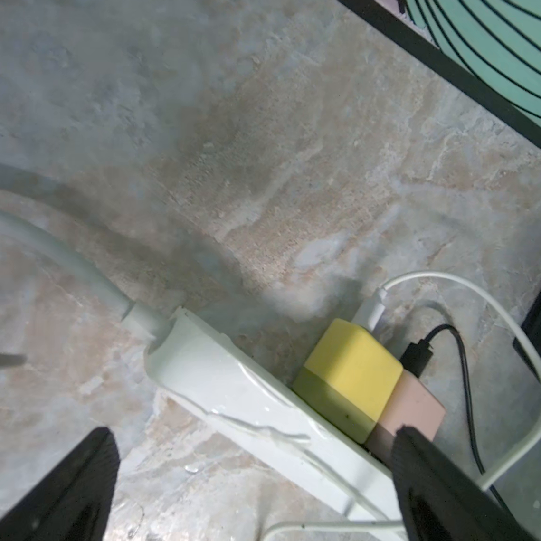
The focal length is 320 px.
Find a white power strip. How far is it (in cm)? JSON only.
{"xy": [211, 377], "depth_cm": 12.0}
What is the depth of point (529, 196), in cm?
24.4
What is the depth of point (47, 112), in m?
0.135
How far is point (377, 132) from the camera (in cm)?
19.3
